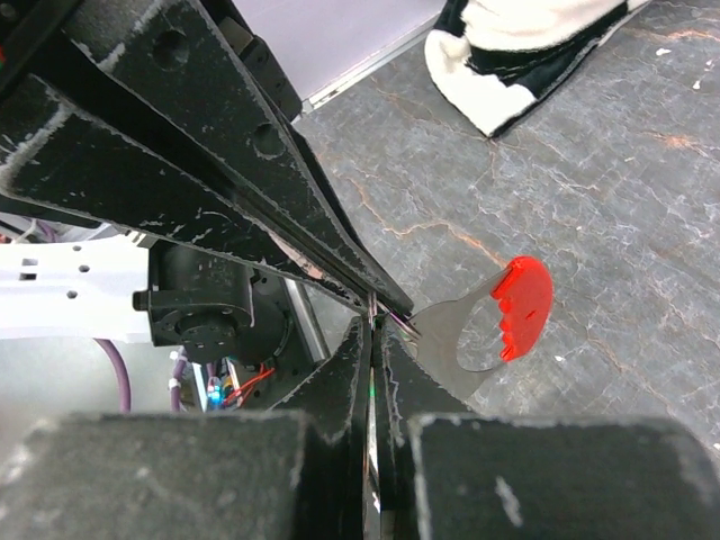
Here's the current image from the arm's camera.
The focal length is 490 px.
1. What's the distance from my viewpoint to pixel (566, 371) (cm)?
34.0 centimetres.
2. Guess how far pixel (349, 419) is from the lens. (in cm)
7.3 centimetres.
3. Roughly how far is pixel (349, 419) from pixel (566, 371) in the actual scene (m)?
0.310 metres.
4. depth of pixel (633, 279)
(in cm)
34.7 centimetres.
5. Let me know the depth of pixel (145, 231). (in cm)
11.5 centimetres.
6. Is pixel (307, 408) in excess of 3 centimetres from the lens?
Yes.
